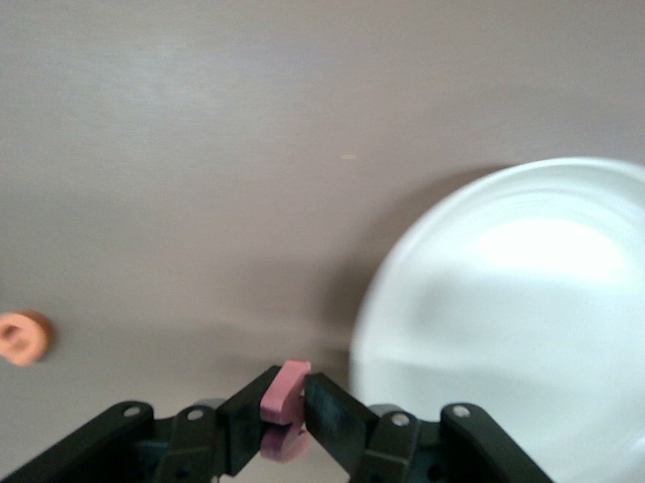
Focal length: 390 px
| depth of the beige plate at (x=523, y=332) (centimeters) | 21 |
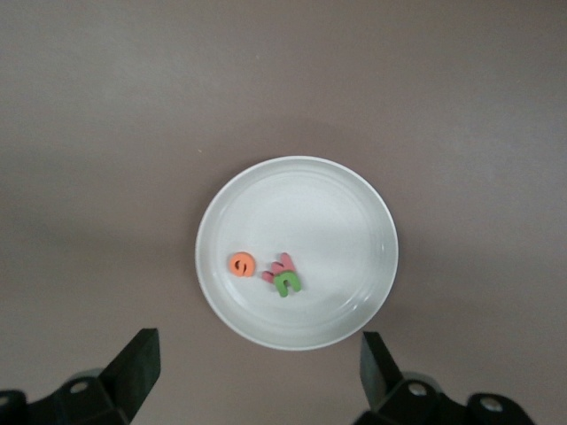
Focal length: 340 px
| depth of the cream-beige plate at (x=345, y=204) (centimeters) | 34 |
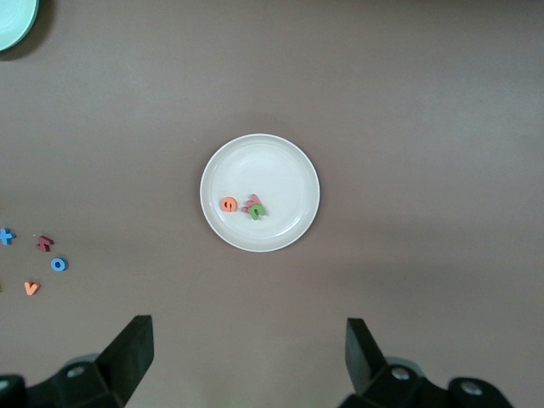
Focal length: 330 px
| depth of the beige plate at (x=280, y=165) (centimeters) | 55 |
